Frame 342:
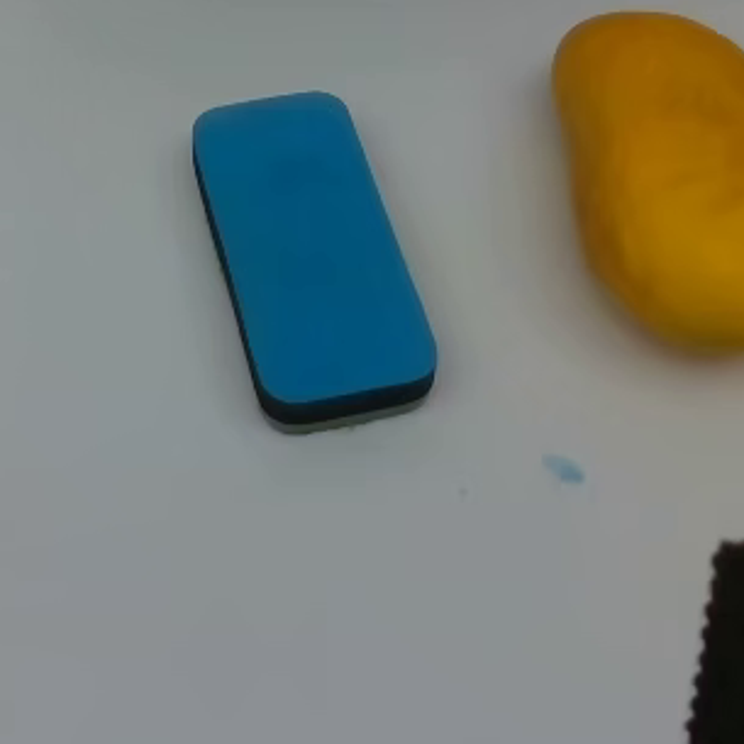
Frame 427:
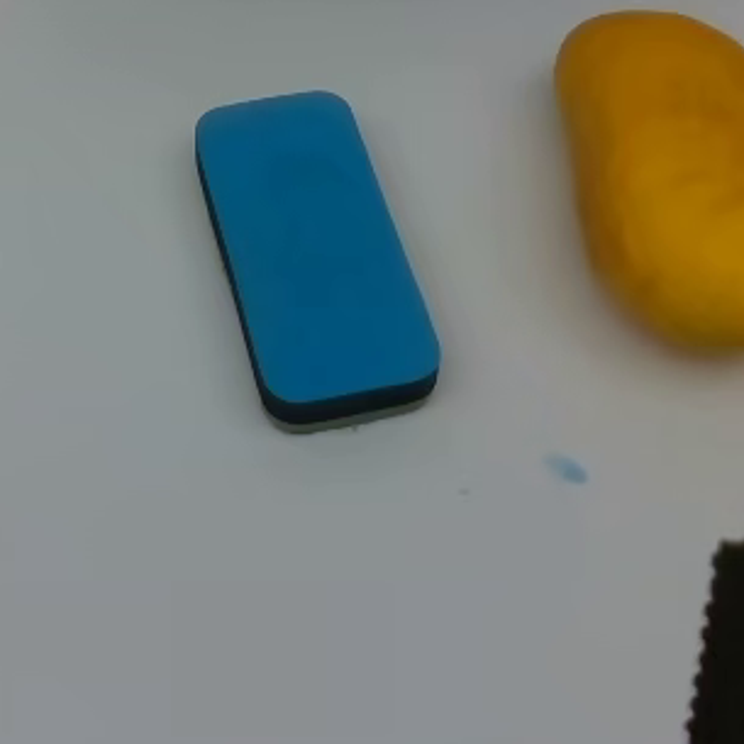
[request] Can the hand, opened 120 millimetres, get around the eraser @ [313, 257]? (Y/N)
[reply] Y
